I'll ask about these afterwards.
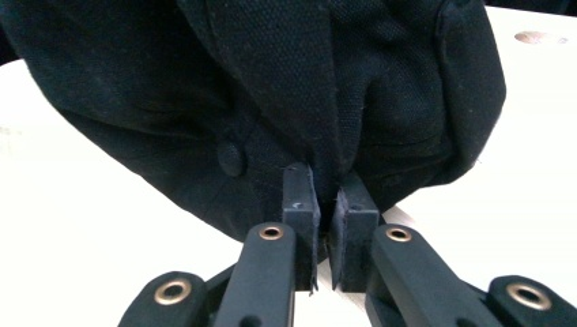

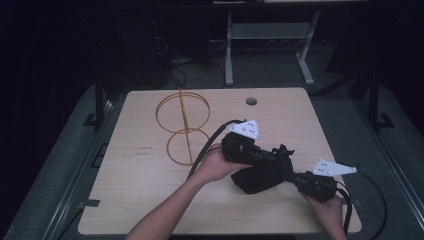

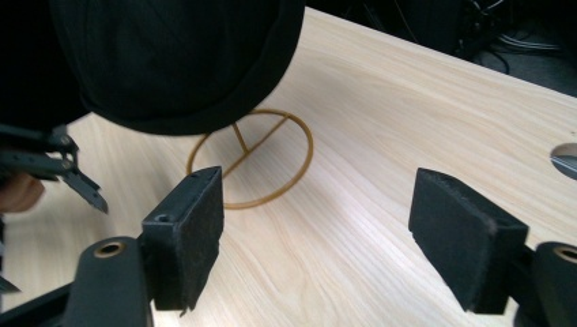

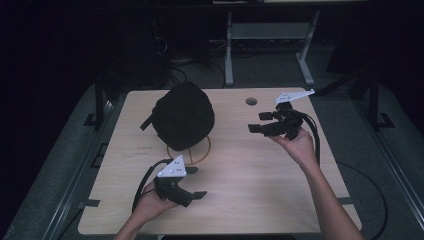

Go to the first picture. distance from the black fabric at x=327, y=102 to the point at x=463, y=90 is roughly 1.8 inches
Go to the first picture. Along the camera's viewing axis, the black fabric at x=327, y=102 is 3.0 inches out.
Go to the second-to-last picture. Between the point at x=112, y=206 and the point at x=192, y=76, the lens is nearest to the point at x=192, y=76.
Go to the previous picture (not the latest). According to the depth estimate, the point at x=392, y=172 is 12.0 inches from the camera.
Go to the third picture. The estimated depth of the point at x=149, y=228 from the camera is 2.6 inches.
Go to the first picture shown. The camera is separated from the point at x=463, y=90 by 3.5 inches.
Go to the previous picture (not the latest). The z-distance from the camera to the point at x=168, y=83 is 7.2 inches.
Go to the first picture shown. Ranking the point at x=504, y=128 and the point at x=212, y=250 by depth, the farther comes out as the point at x=504, y=128.
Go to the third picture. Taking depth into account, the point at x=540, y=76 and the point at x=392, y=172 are 58.6 inches apart.
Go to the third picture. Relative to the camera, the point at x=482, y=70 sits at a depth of 14.7 inches.
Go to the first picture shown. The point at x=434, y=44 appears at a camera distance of 3.2 inches.
